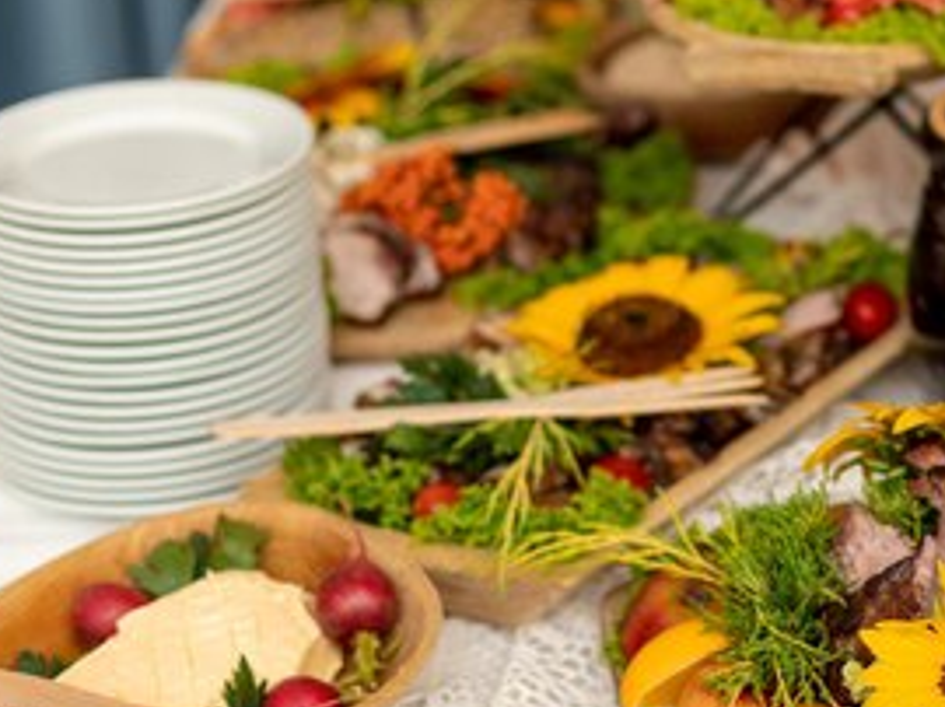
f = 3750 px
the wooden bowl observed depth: 1.66 m
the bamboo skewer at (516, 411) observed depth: 1.78 m
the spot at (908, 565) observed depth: 1.57 m
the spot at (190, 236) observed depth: 1.79 m
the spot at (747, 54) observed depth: 1.98 m
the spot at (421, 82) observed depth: 2.33 m
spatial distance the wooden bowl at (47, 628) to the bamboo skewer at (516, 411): 0.25 m
